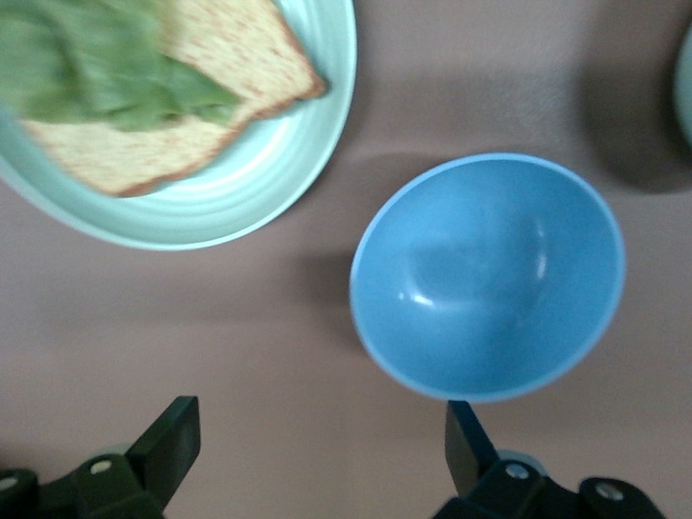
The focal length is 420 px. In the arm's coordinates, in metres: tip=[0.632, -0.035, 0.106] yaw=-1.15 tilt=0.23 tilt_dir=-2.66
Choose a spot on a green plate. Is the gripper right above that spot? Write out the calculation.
Green plate: at (270, 167)
Where the gripper would land: (330, 303)
Offset right in the picture ≈ -0.031 m
Offset up in the picture ≈ 0.088 m
Picture right, in the arm's axes = (cos(yaw), sin(yaw)) = (cos(-1.15), sin(-1.15)) = (0.408, -0.913)
Picture up, in the arm's axes = (-sin(yaw), cos(yaw)) = (0.913, 0.408)
Move = offset right × picture right + offset up × picture up = -0.031 × (0.408, -0.913) + 0.088 × (0.913, 0.408) = (0.068, 0.064) m
Goal = tip + move = (0.632, -0.035) + (0.068, 0.064) = (0.700, 0.029) m
Length of the move = √(0.068² + 0.064²) = 0.093 m
Lined up (within 0.02 m)? 0.093 ≥ 0.02, so no
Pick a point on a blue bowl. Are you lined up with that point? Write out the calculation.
Blue bowl: at (489, 267)
Where the gripper would land: (330, 303)
Offset right in the picture ≈ 0.098 m
Offset up in the picture ≈ 0.026 m
Picture right, in the arm's axes = (cos(yaw), sin(yaw)) = (cos(-1.15), sin(-1.15)) = (0.408, -0.913)
Picture up, in the arm's axes = (-sin(yaw), cos(yaw)) = (0.913, 0.408)
Move = offset right × picture right + offset up × picture up = 0.098 × (0.408, -0.913) + 0.026 × (0.913, 0.408) = (0.064, -0.079) m
Goal = tip + move = (0.632, -0.035) + (0.064, -0.079) = (0.696, -0.114) m
Length of the move = √(0.064² + (-0.079)²) = 0.102 m
Lined up (within 0.02 m)? 0.102 ≥ 0.02, so no
